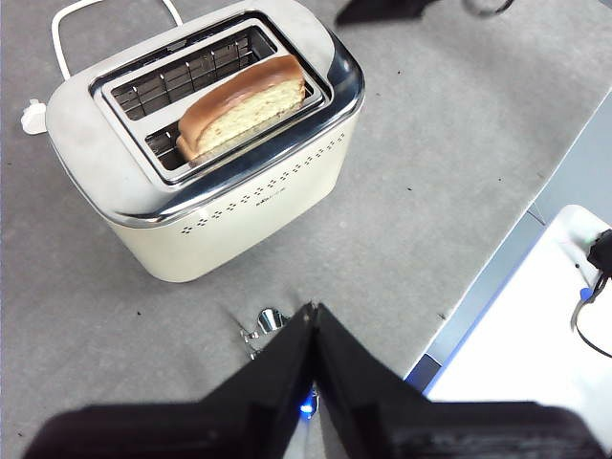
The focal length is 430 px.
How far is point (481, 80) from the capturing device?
24.70 inches

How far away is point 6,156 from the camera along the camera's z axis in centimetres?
50.9

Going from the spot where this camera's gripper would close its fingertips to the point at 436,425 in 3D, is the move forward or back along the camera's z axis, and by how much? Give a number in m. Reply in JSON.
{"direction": "back", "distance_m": 0.070}

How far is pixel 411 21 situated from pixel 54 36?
0.50 metres

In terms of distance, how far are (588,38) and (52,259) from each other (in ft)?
2.68

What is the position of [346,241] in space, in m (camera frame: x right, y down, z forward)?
(0.040, 0.013, 0.513)

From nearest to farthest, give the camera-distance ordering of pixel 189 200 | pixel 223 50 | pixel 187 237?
pixel 189 200 → pixel 187 237 → pixel 223 50

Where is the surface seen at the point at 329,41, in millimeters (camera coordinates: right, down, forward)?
(14, -168, 387)

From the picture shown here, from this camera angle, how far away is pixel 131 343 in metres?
0.45

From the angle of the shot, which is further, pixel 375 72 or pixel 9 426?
pixel 375 72

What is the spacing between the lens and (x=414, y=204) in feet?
1.78

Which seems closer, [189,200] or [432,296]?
[189,200]

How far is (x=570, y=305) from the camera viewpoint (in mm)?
518

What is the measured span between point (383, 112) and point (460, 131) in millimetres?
107

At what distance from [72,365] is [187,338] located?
0.368ft

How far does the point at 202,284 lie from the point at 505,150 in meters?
0.43

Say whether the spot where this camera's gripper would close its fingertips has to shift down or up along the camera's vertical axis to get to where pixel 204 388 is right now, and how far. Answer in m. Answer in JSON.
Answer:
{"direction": "down", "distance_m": 0.130}

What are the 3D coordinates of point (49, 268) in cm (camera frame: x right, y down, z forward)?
(-28.2, 4.1, 46.6)

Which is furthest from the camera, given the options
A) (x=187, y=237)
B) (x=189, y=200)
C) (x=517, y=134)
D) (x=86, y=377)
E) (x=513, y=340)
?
(x=517, y=134)

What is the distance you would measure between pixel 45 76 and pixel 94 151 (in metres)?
0.32

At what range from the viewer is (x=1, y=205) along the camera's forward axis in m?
0.49

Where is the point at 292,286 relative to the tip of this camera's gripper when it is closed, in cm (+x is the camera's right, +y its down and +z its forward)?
(-2.5, 3.4, 36.3)

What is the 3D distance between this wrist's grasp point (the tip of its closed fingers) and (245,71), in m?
0.22

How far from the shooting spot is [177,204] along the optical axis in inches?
12.45

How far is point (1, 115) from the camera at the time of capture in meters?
0.53

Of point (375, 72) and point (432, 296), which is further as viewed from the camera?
point (375, 72)

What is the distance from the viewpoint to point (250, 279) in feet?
1.59
